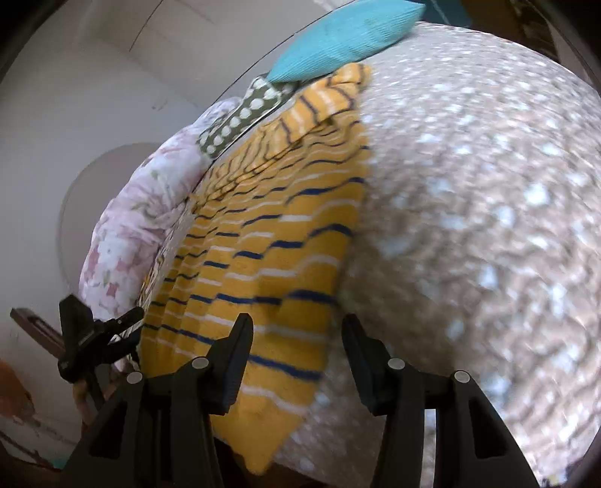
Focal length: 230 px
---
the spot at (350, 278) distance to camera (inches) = 5.1
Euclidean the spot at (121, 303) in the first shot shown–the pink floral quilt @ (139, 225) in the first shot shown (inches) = 9.9
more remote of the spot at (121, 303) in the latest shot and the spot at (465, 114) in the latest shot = spot at (121, 303) in the latest shot
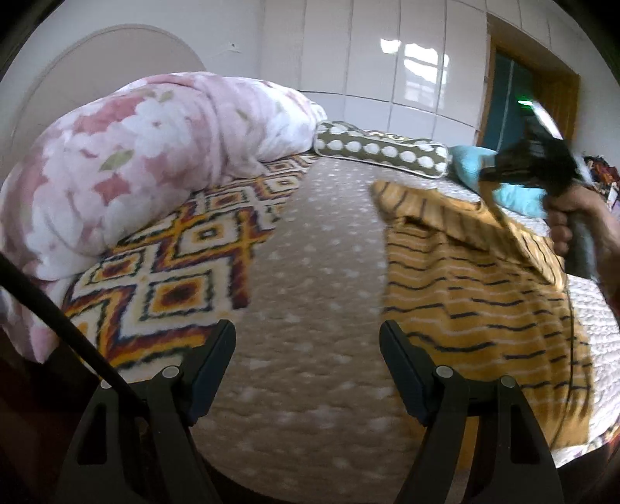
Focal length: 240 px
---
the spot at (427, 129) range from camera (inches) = 69.5
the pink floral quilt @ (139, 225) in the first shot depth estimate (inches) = 23.4
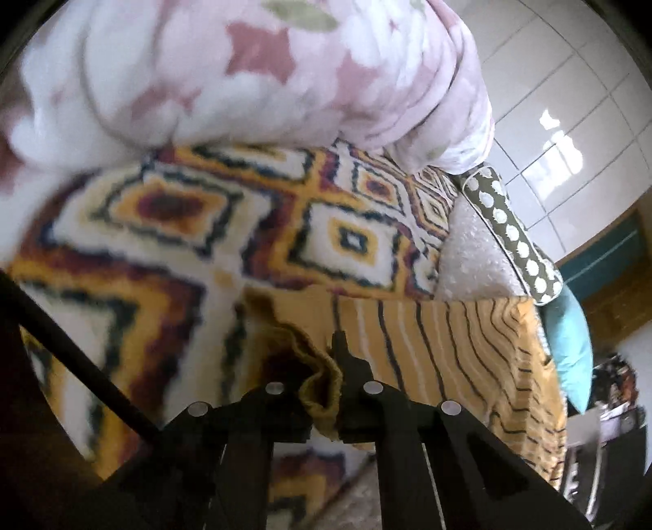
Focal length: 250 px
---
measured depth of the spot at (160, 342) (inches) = 4.5
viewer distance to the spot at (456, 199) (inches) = 19.9
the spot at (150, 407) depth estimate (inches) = 3.7
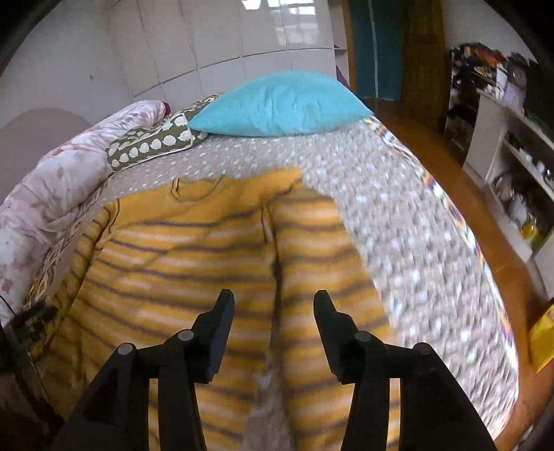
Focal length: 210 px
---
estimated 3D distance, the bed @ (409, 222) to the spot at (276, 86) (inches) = 16.0
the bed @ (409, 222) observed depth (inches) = 9.8
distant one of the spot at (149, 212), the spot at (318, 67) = spot at (318, 67)
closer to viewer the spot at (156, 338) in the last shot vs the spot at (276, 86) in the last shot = spot at (156, 338) in the last shot
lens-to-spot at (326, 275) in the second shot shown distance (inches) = 10.2
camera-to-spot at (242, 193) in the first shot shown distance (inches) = 11.9
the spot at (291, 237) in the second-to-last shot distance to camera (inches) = 8.1
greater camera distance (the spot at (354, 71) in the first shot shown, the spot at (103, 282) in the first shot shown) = spot at (103, 282) in the first shot shown
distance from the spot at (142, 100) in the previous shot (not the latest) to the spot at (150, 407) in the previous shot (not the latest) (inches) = 6.7
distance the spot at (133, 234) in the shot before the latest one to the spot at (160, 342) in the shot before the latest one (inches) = 3.0
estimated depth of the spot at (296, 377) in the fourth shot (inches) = 5.8
